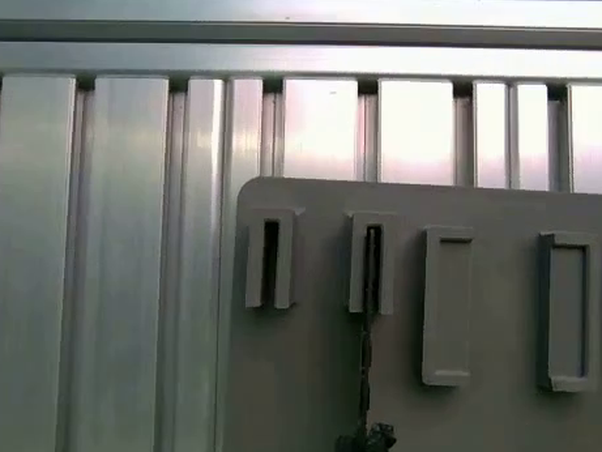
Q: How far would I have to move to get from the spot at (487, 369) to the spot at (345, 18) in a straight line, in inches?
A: 5.9
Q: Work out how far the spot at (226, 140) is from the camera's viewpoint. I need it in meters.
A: 0.213
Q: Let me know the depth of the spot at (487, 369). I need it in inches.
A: 7.4
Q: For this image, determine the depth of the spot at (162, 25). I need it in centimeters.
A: 21.5
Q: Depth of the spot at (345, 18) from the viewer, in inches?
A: 8.4
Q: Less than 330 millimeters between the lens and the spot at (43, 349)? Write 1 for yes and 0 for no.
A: 1
